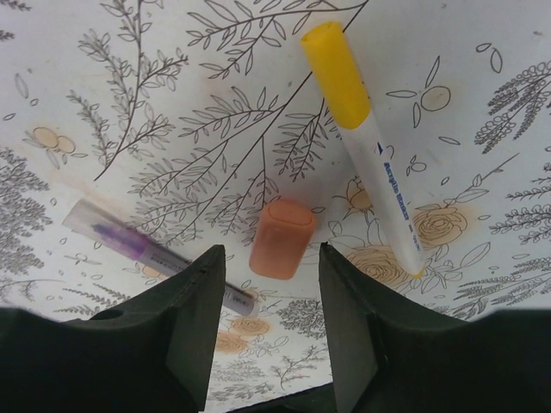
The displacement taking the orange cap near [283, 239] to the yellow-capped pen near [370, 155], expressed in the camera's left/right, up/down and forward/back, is 3.0 cm right, 3.1 cm up and 2.5 cm back.
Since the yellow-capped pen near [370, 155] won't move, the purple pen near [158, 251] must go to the right in the image to meet it.
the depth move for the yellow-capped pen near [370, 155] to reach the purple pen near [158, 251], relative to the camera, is farther
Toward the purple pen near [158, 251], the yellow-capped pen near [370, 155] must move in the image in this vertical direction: down.
